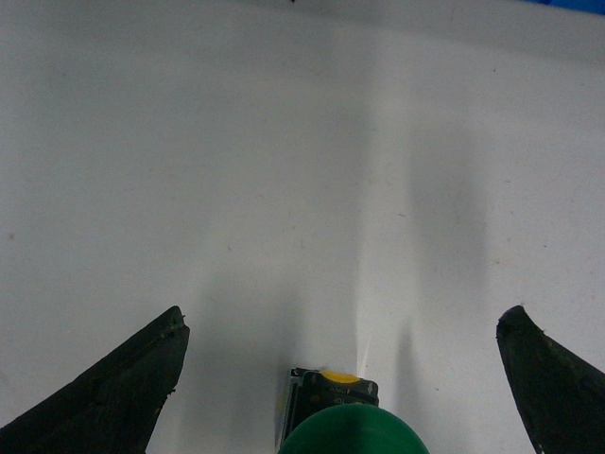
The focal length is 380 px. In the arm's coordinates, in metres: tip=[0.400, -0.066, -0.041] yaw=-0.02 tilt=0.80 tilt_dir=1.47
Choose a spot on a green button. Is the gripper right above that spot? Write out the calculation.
Green button: pixel (342, 424)
Going straight down, the gripper lands at: (319, 326)
Error right in the image ≈ -0.002 m
Error up in the image ≈ -0.024 m
Image right, in the arm's axes = (cos(yaw), sin(yaw)) = (cos(-0.02), sin(-0.02)) = (1.000, -0.020)
Image up, in the arm's axes = (-sin(yaw), cos(yaw)) = (0.020, 1.000)
Move = error right × image right + error up × image up = -0.002 × (1.000, -0.020) + (-0.024) × (0.020, 1.000) = (-0.002, -0.024) m
Goal = tip + move = (0.400, -0.066) + (-0.002, -0.024) = (0.398, -0.090) m
Length of the move = √((-0.002)² + (-0.024)²) = 0.024 m
Lined up (within 0.02 m)? 0.024 ≥ 0.02, so no
